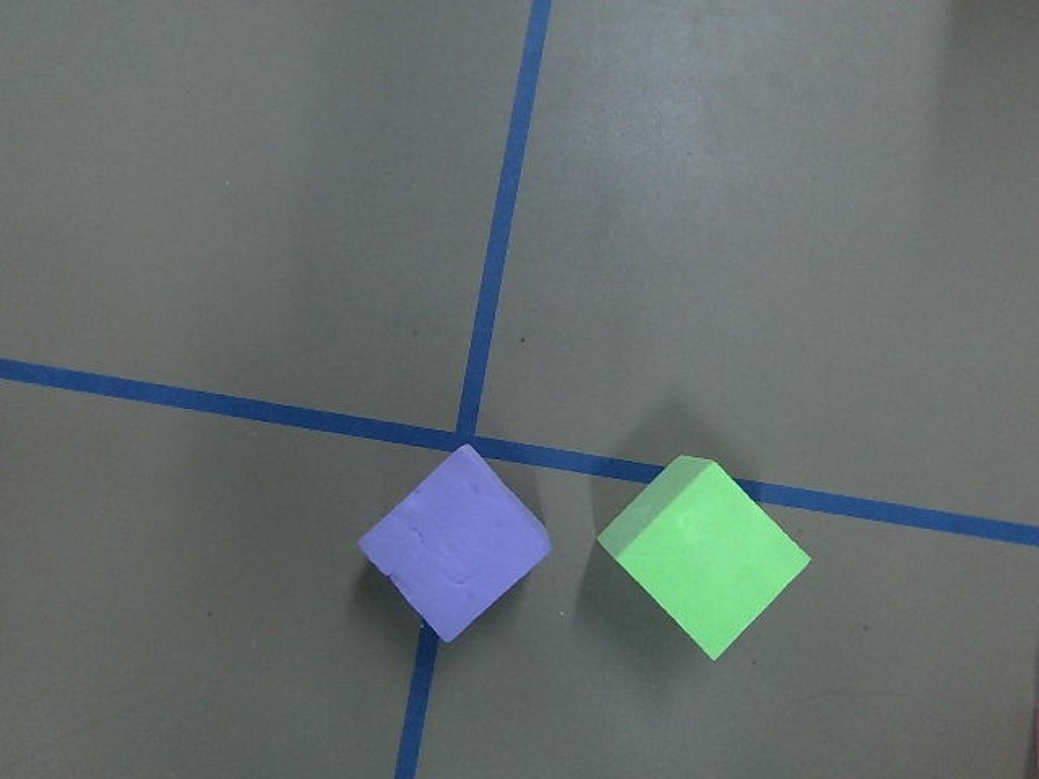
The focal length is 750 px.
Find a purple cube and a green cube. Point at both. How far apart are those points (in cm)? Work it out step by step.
Purple cube: at (460, 539), depth: about 31.9 cm
Green cube: at (711, 559), depth: about 31.8 cm
Offset in the image plane: about 10.7 cm
Depth offset = 31.9 - 31.8 = 0.1 cm
Total distance = sqrt(offset in the image plane^2 + depth offset^2) = sqrt(10.7^2 + 0.1^2) = 10.7 cm
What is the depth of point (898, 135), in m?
0.39
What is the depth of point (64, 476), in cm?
37.5
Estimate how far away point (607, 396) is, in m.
0.38
